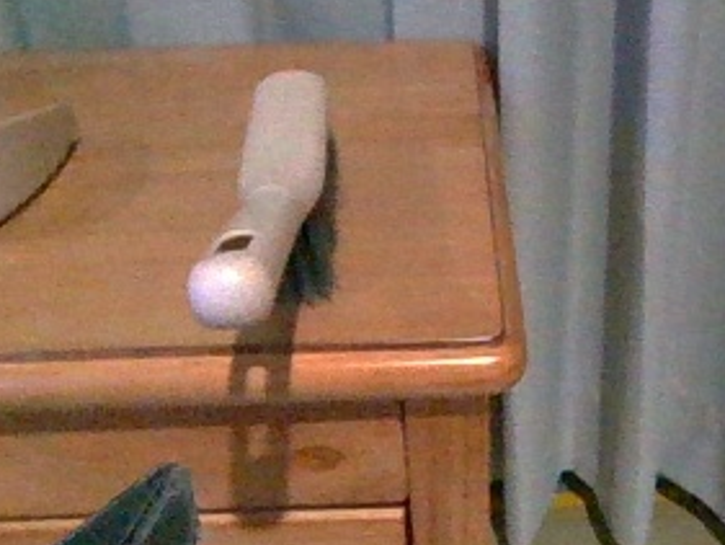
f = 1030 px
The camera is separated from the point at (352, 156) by 61 cm.
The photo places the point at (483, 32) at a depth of 77 cm.
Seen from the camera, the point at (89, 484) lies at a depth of 50 cm.
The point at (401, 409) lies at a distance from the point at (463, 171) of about 17 cm.
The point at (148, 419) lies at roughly 48 cm from the camera.
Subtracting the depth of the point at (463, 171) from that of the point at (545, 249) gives 24 cm.
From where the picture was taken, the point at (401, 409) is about 47 cm away.
